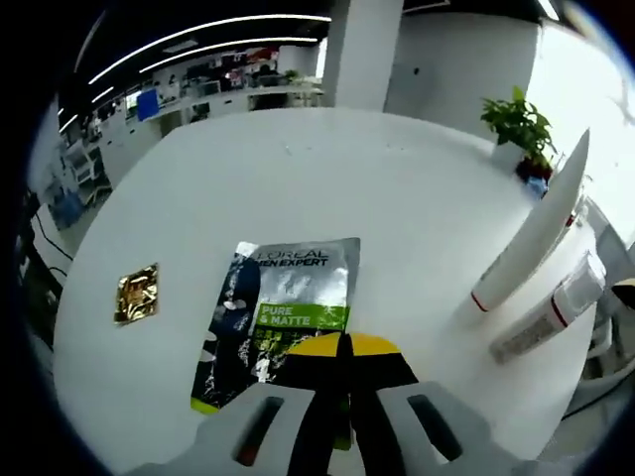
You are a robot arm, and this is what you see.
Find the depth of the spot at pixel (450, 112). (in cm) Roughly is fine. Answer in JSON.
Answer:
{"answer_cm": 194}
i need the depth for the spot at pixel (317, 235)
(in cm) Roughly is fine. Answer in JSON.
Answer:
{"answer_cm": 22}
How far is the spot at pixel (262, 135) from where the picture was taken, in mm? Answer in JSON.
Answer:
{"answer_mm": 457}
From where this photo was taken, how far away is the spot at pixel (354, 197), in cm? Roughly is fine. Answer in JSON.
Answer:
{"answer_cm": 28}
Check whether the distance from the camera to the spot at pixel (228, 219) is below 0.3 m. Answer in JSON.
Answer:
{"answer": true}
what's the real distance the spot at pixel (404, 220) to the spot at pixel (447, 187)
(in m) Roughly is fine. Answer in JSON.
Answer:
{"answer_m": 0.18}
